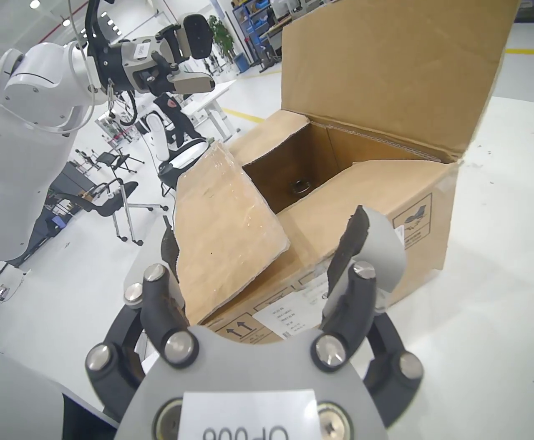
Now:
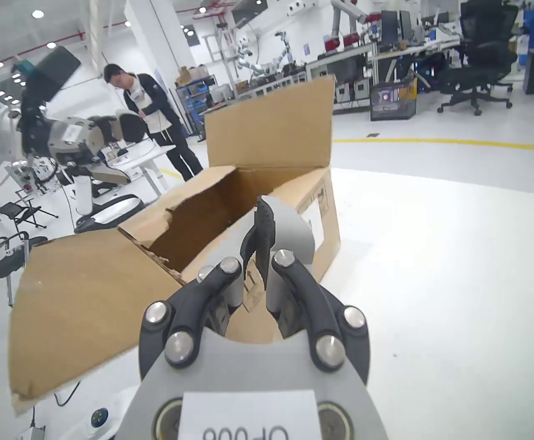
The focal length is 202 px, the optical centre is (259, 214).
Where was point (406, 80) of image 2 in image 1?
out of view
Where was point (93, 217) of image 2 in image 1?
[171, 163]
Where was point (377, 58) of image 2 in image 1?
out of view
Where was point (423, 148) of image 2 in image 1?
out of view
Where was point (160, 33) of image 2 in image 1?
out of view
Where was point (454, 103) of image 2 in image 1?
out of view
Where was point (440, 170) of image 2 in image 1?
out of view
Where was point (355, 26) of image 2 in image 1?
out of view
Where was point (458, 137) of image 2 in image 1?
out of view
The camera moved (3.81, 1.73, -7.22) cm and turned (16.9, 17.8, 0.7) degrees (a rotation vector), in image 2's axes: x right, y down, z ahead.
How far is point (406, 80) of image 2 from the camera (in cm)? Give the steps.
Match in image 1: out of view, so can't triangulate
Depth by eye ~ 219.0 cm
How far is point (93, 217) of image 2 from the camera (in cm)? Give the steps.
Match in image 1: (171, 163)
Lens distortion: small
Corrected for the turn = (171, 163) rotated by (-16.9, -17.8, -0.7) degrees = (86, 222)
Shift in x = 86 - 93 = -7 px, too small to triangulate
Depth by eye ~ 195.5 cm
